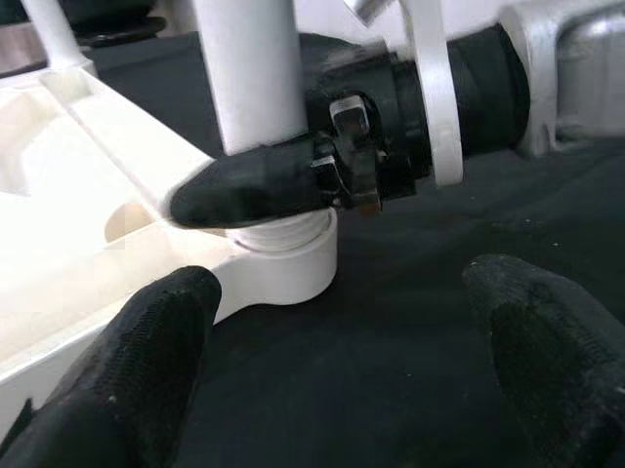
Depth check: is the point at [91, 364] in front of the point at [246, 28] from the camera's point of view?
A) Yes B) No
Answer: A
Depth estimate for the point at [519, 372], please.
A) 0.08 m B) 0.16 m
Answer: A
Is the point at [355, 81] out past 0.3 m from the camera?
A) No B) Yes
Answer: A
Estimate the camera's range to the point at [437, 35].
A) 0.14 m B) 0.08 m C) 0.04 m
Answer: A
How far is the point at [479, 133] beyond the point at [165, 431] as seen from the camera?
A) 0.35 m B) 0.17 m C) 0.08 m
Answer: C
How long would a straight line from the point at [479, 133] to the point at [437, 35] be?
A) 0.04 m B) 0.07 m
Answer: A
